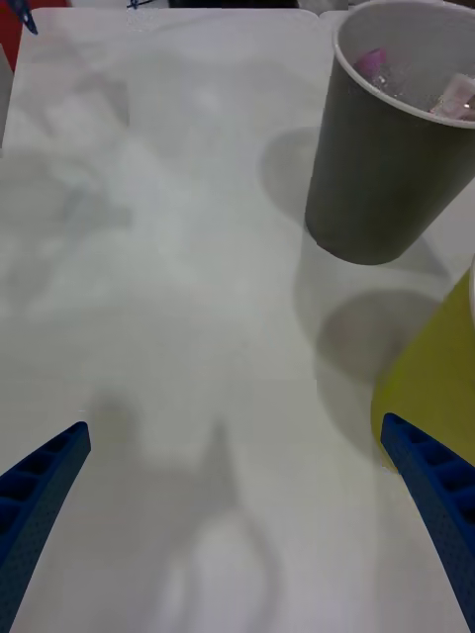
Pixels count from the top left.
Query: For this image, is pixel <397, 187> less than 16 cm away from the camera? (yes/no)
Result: no
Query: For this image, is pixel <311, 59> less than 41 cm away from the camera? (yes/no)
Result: no
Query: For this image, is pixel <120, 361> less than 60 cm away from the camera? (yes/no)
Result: yes
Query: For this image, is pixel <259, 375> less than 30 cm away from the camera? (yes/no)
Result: no
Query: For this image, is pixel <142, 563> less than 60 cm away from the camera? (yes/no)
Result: yes
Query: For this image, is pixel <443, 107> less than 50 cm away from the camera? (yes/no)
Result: yes
